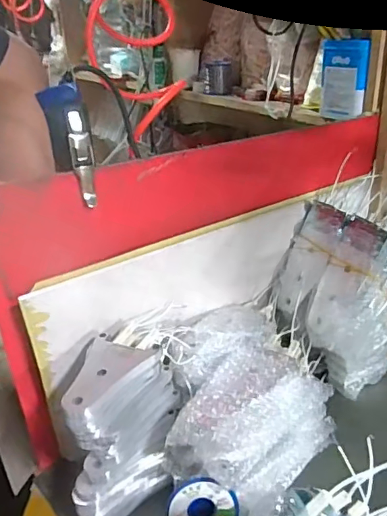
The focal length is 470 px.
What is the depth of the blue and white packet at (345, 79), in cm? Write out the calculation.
Opposite edges: (346, 38), (343, 119)
Actual size ~ 12.2 cm
Size in pixels = sqrt((346 - 343)**2 + (119 - 38)**2) = 81 px
Depth = focal length * actual size / size in pixels = 470 * 12.2 / 81 = 70.8 cm
